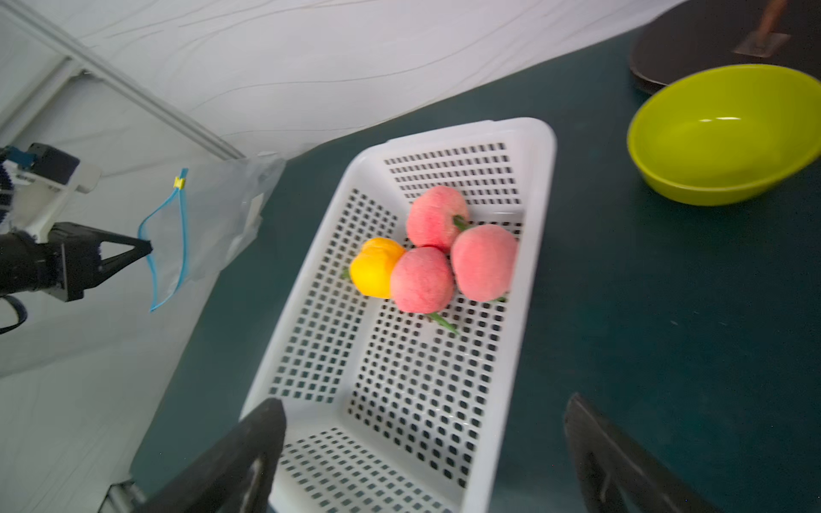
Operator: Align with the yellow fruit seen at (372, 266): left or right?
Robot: Left.
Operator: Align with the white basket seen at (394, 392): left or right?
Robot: Left.
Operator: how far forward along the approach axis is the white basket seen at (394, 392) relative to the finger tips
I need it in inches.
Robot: 6.6 in.
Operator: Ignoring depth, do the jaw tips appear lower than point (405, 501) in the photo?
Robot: No.
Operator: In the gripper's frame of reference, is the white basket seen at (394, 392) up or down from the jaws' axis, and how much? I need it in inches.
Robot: Down 7.7 in.
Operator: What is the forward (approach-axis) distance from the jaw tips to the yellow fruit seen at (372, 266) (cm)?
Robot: 23.3 cm.
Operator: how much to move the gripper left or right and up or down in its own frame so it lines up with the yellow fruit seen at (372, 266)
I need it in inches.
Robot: Left 2.1 in / down 3.0 in.
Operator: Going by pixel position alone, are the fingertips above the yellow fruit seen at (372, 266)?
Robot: No.
